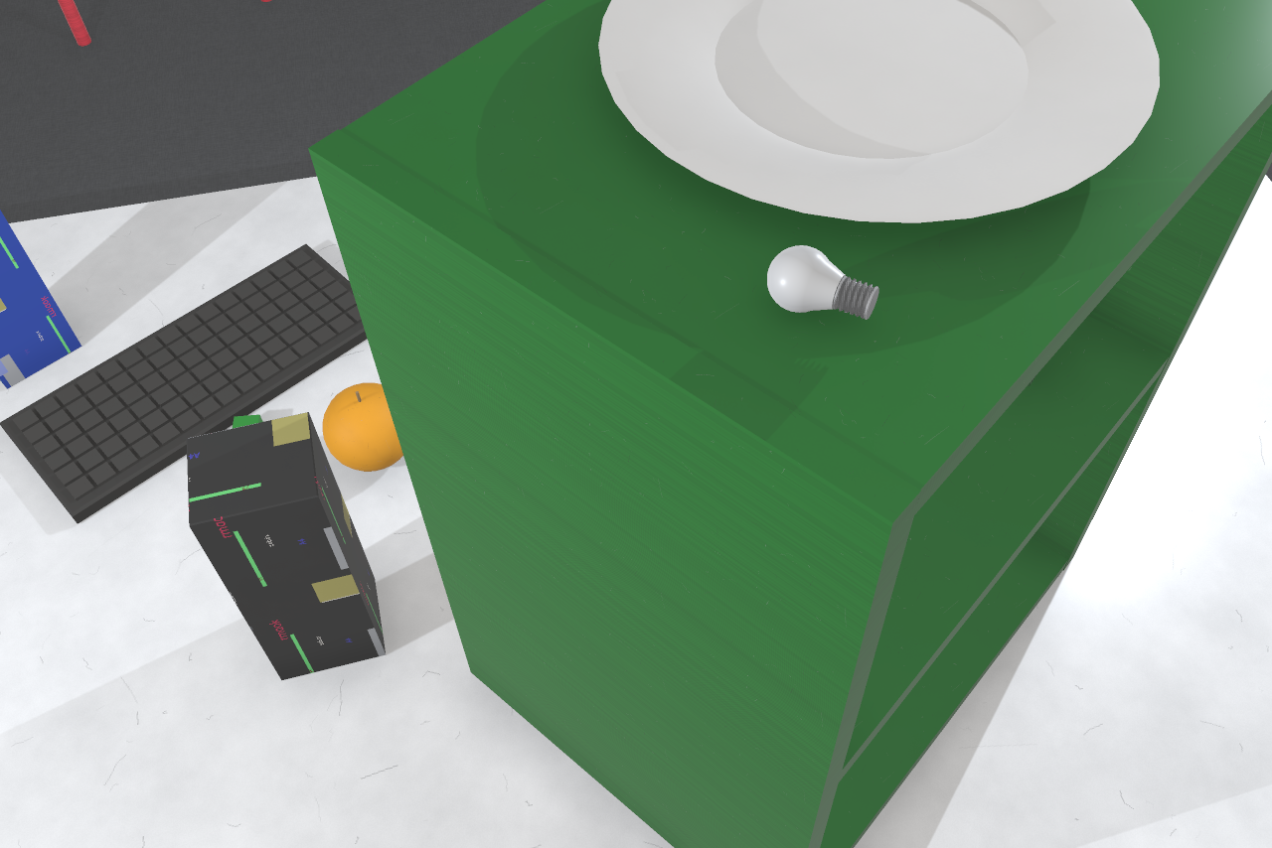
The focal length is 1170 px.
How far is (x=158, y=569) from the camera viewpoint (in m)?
0.884

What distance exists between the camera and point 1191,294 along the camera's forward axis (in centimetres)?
63.8

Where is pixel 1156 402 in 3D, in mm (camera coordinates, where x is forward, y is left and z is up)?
(955, -425, 17)

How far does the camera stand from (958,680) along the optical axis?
31.20 inches

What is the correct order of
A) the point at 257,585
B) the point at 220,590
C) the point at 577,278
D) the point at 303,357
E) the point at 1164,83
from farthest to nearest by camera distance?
the point at 303,357 > the point at 220,590 > the point at 257,585 > the point at 1164,83 > the point at 577,278

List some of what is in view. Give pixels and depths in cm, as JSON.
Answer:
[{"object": "box", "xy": [284, 544], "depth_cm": 70.4}]

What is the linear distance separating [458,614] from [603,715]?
13.2 centimetres

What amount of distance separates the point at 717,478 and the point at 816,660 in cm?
8.8

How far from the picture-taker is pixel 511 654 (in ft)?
2.371

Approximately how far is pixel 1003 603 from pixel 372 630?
44.2 centimetres

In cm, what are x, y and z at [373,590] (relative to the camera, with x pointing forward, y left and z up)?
(84.4, 19.0, -12.0)

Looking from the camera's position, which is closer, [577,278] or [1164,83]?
[577,278]

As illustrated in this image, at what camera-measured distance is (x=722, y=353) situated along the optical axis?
39.0cm

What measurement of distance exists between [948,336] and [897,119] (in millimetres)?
111

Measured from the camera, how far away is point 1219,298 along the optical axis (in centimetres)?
102.5

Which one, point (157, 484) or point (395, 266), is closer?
point (395, 266)

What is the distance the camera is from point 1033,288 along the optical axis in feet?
1.326

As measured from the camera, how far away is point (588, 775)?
77.5cm
